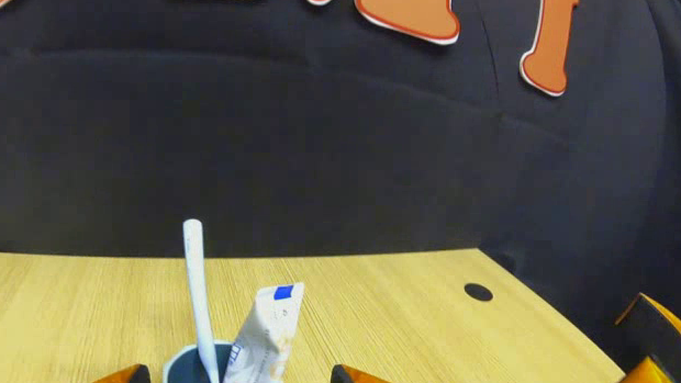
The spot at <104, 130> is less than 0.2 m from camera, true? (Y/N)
N
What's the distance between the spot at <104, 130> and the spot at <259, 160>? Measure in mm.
That's roughly 207 mm.
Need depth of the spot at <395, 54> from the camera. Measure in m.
The depth is 0.461 m.
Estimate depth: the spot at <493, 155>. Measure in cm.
Approximately 62.4 cm.
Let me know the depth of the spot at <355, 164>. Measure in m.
About 0.516 m from the camera.
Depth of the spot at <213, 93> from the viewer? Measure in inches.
The camera is 15.4 in from the spot at <213, 93>.
